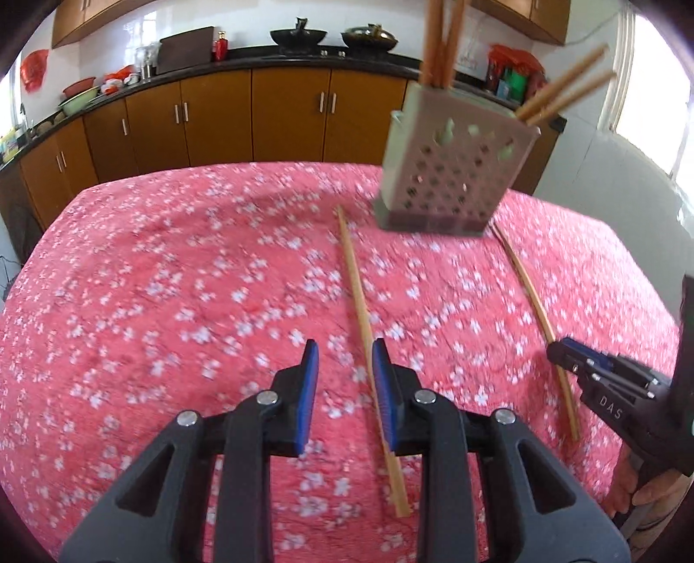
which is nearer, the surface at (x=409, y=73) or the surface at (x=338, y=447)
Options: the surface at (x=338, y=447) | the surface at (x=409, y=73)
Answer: the surface at (x=338, y=447)
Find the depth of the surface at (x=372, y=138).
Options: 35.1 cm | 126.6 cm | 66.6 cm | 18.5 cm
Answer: 126.6 cm
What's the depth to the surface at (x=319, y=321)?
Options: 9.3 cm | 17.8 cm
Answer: 17.8 cm
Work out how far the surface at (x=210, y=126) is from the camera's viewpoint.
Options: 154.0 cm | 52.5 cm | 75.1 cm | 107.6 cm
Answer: 107.6 cm
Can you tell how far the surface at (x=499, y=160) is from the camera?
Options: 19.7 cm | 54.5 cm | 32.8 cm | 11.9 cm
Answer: 19.7 cm
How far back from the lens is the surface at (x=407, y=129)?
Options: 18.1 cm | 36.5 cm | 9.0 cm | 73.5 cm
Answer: 18.1 cm
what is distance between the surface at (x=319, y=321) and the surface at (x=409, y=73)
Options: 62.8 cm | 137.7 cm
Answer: 137.7 cm
